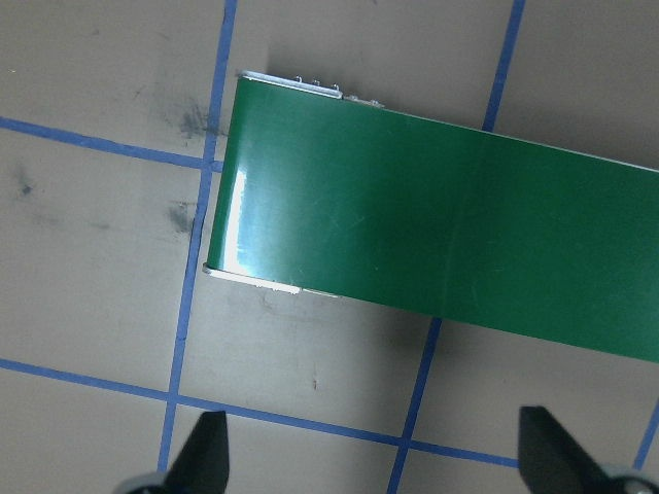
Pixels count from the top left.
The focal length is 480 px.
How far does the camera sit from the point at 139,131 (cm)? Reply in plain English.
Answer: Relative to the camera, the point at 139,131 sits at a depth of 43.4 centimetres.
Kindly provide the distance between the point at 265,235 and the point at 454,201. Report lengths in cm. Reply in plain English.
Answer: The Euclidean distance from the point at 265,235 to the point at 454,201 measures 15.1 centimetres.
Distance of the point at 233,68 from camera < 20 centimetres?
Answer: No.
